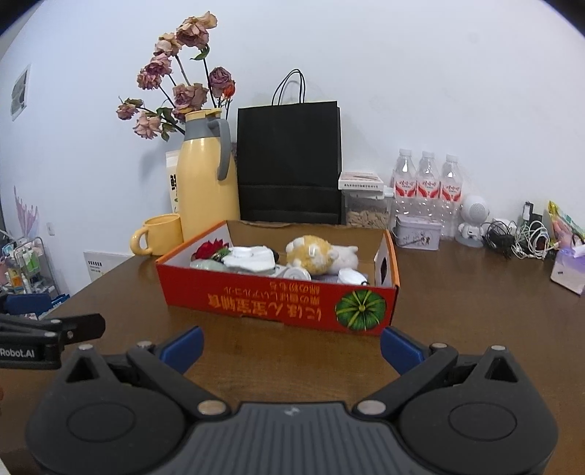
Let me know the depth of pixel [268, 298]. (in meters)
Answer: ~0.329 m.
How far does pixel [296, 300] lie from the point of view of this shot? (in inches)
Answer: ~12.6 in.
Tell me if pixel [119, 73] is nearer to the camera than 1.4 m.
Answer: Yep.
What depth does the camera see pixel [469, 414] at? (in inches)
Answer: ~1.8 in.
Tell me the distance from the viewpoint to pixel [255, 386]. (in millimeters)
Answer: ~251 mm.
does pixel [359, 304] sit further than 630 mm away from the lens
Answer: Nope.
